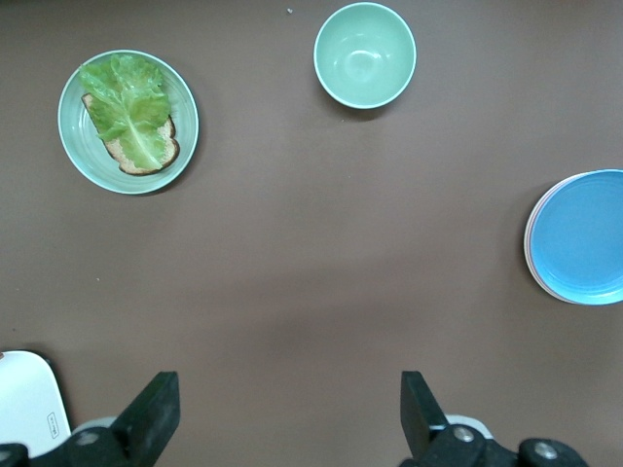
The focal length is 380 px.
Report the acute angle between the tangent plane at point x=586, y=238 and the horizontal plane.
around 1 deg
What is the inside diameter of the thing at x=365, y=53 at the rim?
around 13.0 cm
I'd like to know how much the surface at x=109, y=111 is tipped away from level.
around 19 deg
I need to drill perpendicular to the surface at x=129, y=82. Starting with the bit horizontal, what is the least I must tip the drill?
around 75 deg
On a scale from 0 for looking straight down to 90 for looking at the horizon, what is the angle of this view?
around 6 deg
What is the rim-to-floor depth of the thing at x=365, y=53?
around 3.1 cm
